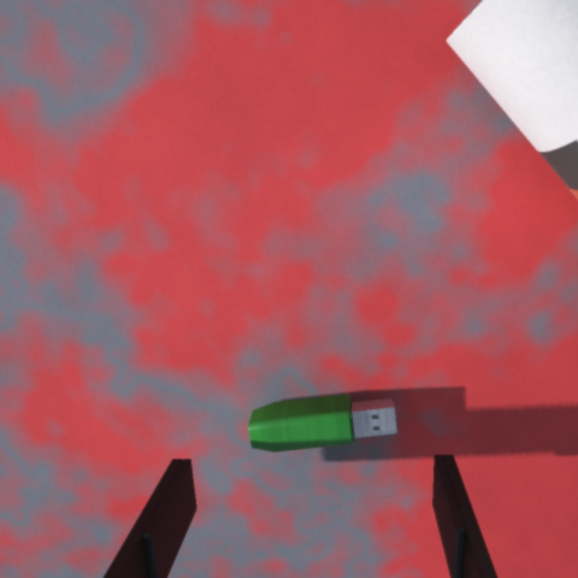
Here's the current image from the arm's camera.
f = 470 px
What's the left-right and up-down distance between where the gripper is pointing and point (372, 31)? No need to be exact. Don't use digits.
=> One centimetre to the right; eleven centimetres up.
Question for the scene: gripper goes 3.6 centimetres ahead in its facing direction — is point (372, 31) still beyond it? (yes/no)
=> No.
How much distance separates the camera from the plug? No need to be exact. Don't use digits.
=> Twelve centimetres.
